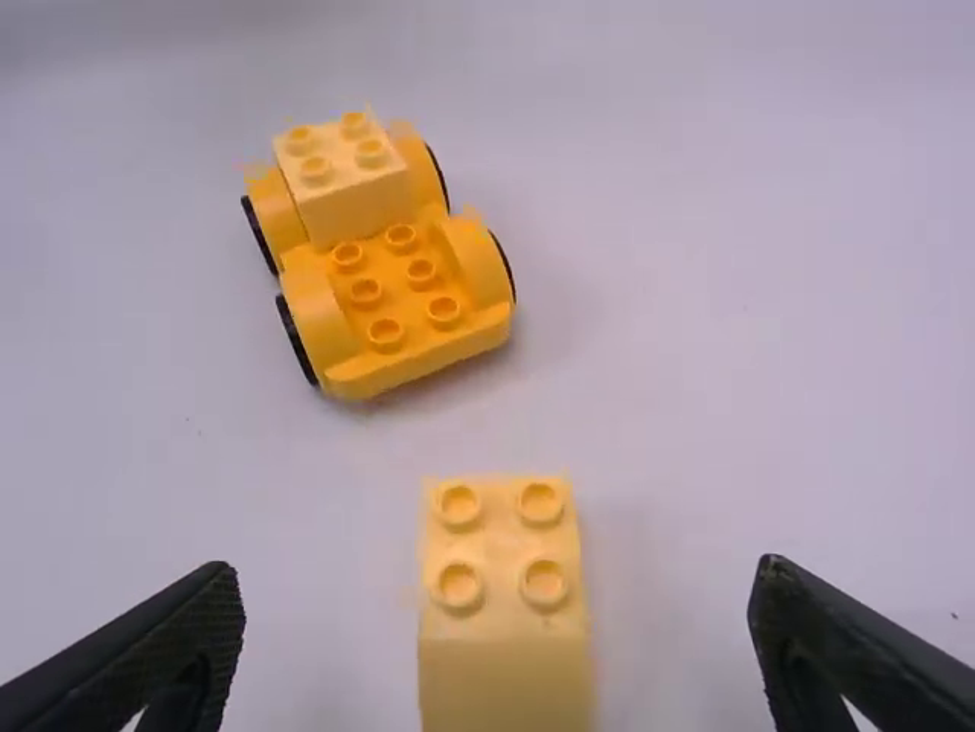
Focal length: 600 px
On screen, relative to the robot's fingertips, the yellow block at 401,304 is higher.
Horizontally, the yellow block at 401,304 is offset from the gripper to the left.
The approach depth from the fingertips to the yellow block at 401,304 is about 82 mm.
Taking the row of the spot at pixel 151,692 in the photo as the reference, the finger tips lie above it.
